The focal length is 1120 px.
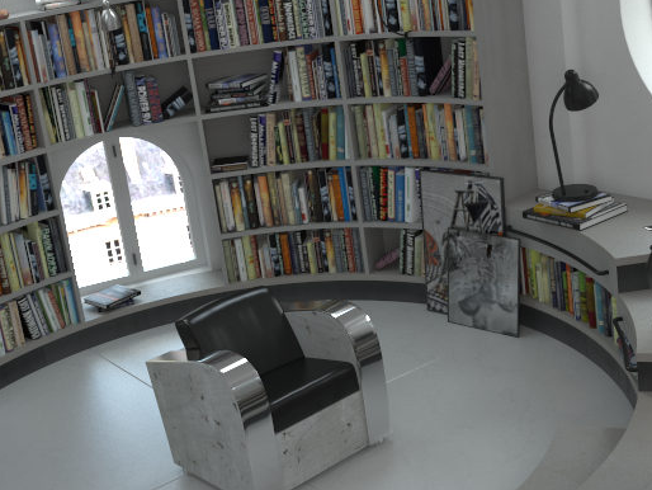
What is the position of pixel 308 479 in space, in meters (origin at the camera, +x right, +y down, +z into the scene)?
(-0.08, 1.03, 5.04)

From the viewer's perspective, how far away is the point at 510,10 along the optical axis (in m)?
6.08

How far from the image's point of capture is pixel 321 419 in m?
5.03

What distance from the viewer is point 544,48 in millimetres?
6096

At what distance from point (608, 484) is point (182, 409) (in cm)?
193

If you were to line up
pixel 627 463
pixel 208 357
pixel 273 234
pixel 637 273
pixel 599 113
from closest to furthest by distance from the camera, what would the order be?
pixel 627 463 → pixel 208 357 → pixel 637 273 → pixel 599 113 → pixel 273 234

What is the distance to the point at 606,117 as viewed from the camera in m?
6.07

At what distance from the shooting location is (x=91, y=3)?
6.44 meters

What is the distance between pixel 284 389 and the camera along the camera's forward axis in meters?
5.00

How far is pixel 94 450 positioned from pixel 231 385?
1265 mm

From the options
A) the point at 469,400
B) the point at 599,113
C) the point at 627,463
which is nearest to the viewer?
the point at 627,463

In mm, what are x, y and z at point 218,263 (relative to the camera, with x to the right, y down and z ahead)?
(-712, 120, 7449)

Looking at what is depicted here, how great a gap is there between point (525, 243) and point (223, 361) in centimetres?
209

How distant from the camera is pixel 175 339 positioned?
686 centimetres

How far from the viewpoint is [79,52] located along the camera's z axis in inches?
256

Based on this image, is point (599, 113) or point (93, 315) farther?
point (93, 315)

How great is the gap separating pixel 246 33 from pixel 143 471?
2.70 metres

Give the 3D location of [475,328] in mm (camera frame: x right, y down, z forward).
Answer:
(842, 467, 6445)

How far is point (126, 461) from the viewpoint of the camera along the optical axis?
5.48 m

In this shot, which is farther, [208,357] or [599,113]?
[599,113]

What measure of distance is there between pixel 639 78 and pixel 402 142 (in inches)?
56.9

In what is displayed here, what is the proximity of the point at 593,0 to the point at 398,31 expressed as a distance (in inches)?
43.4
